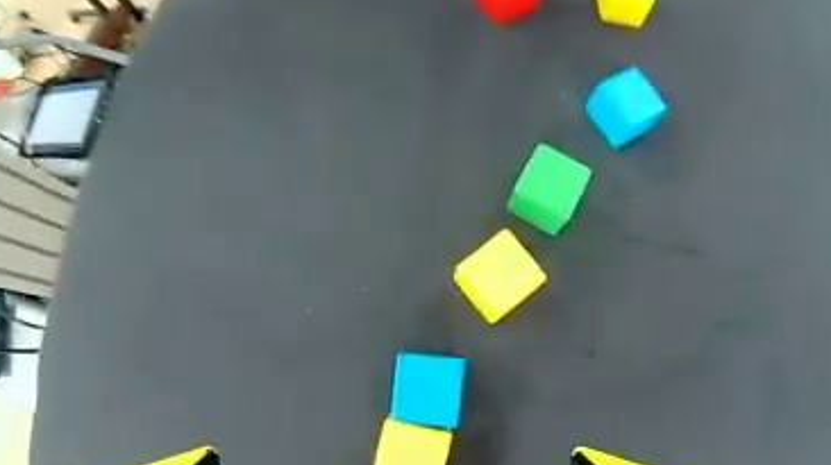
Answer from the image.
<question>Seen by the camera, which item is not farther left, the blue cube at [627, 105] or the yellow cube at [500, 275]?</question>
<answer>the blue cube</answer>
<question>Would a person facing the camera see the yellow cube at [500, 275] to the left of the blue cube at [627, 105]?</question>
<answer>no</answer>
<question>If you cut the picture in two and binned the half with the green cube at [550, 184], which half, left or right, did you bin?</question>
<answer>right</answer>
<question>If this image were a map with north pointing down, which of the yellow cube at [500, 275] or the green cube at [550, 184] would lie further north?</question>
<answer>the yellow cube</answer>
